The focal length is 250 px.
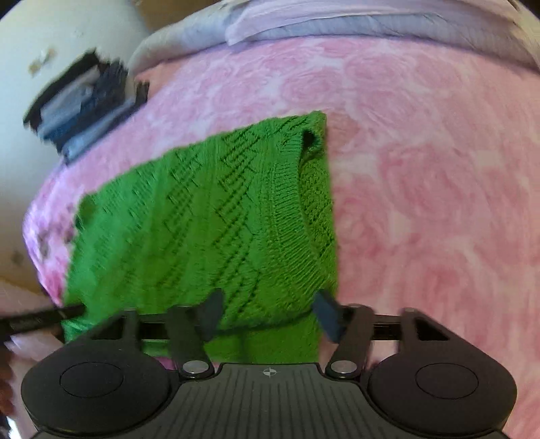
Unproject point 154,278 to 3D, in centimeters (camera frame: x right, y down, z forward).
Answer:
(-12.4, 4.7, 24.0)

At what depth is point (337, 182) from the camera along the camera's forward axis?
0.234 metres

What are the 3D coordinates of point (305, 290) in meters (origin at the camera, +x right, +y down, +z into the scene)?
(0.025, 0.043, 0.186)

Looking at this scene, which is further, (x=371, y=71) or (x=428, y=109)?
(x=371, y=71)

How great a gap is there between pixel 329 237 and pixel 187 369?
174 millimetres

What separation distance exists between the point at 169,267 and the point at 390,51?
506 mm

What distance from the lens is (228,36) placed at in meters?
0.510

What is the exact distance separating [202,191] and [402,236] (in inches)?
8.25

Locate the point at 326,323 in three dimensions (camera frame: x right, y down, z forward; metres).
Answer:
(0.024, 0.039, 0.102)

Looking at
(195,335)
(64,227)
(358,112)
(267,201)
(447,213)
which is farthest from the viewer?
(64,227)

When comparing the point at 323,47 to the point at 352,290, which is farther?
the point at 323,47

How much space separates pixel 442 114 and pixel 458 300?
23.0 cm

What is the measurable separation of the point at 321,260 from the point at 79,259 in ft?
1.155

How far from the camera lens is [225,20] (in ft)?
1.648

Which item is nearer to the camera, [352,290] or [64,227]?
[352,290]

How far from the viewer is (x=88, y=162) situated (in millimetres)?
511

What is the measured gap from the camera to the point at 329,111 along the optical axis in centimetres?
29.2

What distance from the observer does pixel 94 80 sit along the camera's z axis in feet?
1.416

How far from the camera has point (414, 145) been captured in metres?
0.225

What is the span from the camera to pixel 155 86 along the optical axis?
59.7 centimetres

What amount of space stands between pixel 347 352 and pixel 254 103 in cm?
37.8

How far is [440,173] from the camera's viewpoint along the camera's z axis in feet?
0.653

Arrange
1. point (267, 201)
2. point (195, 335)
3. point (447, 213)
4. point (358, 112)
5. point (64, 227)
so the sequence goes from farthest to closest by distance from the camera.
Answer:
point (64, 227) → point (358, 112) → point (267, 201) → point (447, 213) → point (195, 335)
